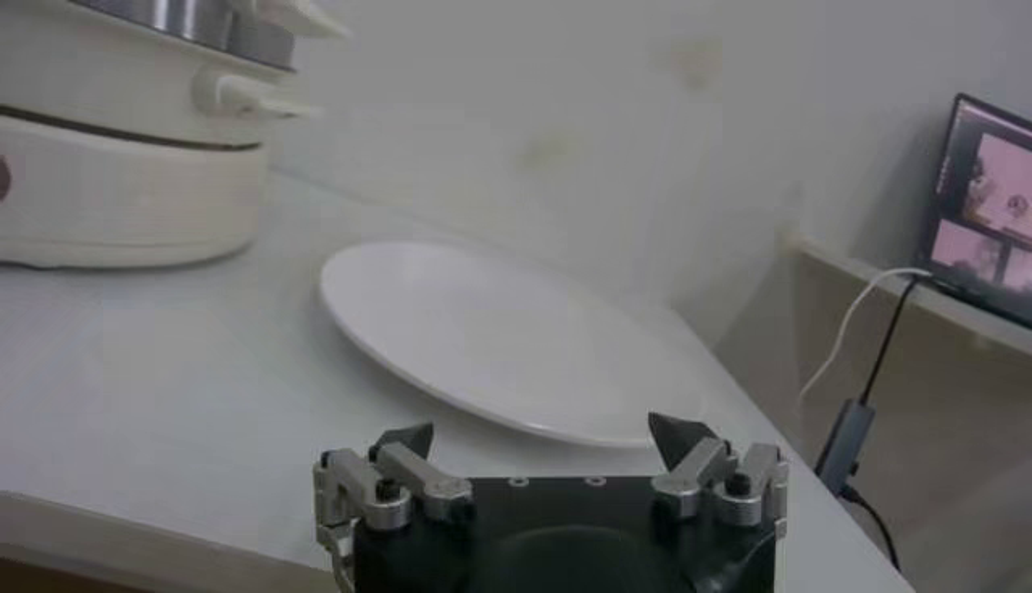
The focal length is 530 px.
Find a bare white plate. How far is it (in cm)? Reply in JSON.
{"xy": [492, 332], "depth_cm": 45.9}
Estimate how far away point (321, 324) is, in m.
0.375
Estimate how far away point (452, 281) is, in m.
0.521
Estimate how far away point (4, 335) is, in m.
0.257
